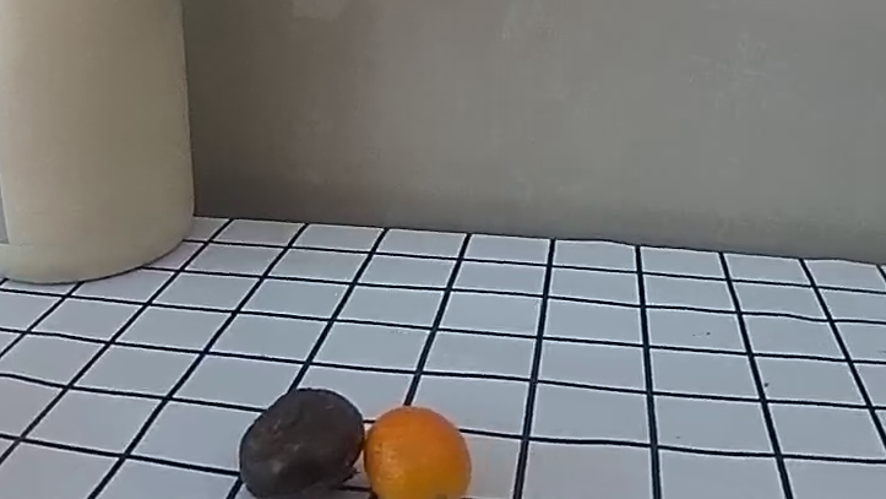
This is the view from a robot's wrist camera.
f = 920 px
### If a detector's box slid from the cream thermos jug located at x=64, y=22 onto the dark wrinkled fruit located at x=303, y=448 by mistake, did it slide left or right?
right

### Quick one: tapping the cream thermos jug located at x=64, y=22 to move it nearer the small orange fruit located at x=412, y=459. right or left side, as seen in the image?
left

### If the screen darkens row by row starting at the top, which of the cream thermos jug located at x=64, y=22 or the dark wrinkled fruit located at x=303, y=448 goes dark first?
the cream thermos jug

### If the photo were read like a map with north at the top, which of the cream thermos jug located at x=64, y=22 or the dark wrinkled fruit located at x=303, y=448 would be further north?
the cream thermos jug

